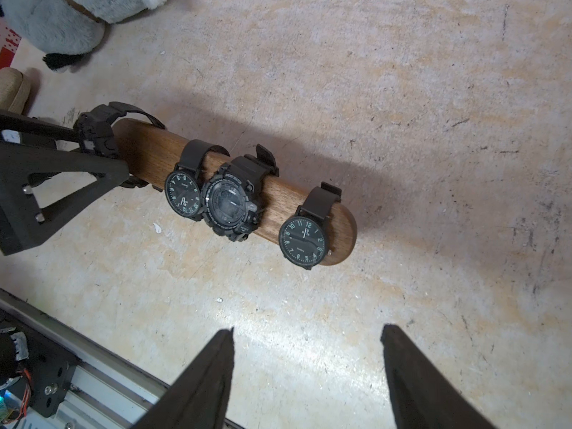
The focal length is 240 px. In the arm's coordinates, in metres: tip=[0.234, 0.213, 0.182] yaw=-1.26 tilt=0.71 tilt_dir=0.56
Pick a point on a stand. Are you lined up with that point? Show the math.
Stand: at (282, 203)
Where the gripper would land if lowered straight down: (340, 298)
Error right in the picture ≈ -0.038 m
Error up in the picture ≈ 0.076 m
Picture right, in the arm's axes = (cos(yaw), sin(yaw)) = (cos(-1.26), sin(-1.26)) = (0.306, -0.952)
Picture up, in the arm's axes = (-sin(yaw), cos(yaw)) = (0.952, 0.306)
Move = error right × picture right + error up × picture up = -0.038 × (0.306, -0.952) + 0.076 × (0.952, 0.306) = (0.061, 0.059) m
Goal = tip + move = (0.234, 0.213) + (0.061, 0.059) = (0.295, 0.272) m
Distance to move = √(0.061² + 0.059²) = 0.085 m
Lined up (within 0.02 m)? 0.085 ≥ 0.02, so no
